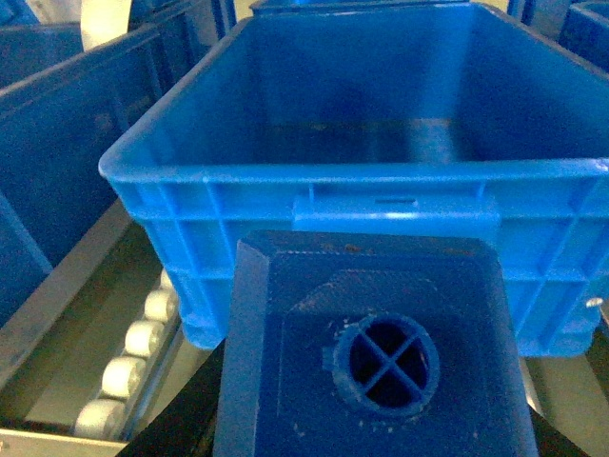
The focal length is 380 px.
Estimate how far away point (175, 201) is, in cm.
20.5
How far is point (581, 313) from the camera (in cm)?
25.3
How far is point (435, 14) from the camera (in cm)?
50.0
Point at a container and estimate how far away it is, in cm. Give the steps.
Pixel: (371, 345)
Endpoints: (226, 344), (515, 344)
Span in pixels = 515 − 226 = 289 px
Physical span ≈ 4.7 cm
Distance = focal length × physical span / span in pixels = 380 × 4.7 / 289 = 6.2 cm
